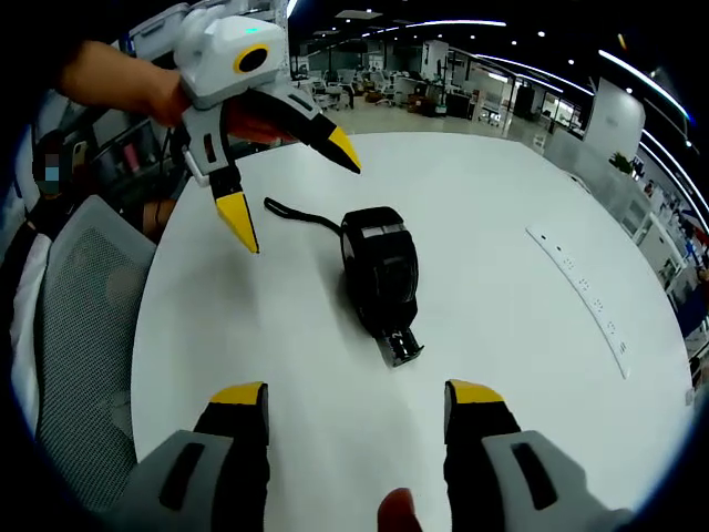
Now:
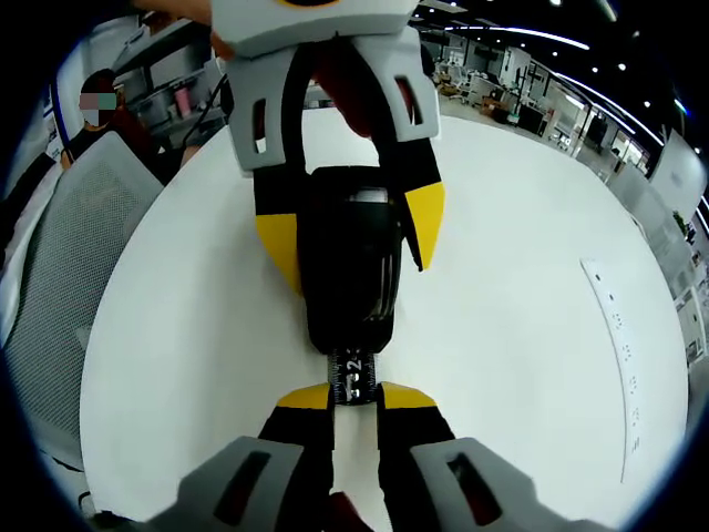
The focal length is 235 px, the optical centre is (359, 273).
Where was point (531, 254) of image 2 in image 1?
[485, 235]
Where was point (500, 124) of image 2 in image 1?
[428, 120]
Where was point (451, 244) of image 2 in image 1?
[427, 243]
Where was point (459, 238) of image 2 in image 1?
[431, 238]
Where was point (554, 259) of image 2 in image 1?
[504, 234]
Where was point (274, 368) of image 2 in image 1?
[341, 360]
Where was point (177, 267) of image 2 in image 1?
[215, 313]
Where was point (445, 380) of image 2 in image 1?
[455, 331]
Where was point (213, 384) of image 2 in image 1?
[296, 391]
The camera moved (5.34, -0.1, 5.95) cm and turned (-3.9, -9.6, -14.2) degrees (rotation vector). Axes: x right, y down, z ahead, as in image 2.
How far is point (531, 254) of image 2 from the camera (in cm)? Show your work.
Same point in image 1: (485, 235)
Lens distortion: too large to triangulate
Depth ≈ 19.3 cm
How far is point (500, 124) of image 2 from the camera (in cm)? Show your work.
Same point in image 1: (428, 120)
Lens distortion: too large to triangulate
Depth ≈ 285.6 cm
